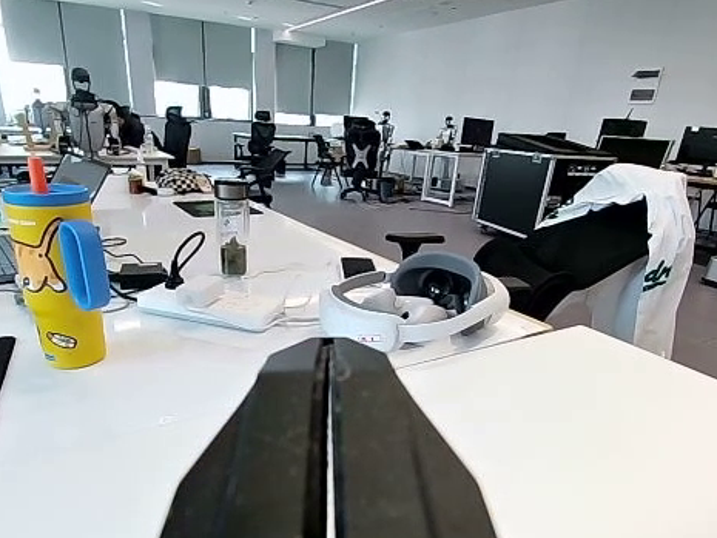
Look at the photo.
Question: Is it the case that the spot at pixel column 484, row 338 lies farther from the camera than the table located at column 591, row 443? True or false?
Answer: true

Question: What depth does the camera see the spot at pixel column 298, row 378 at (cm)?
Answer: 7.8cm

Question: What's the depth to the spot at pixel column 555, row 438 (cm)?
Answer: 48.1cm

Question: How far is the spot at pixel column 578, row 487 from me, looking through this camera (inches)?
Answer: 16.2in

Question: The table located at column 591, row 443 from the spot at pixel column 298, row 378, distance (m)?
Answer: 0.494m

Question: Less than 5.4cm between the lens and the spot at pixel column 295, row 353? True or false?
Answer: false

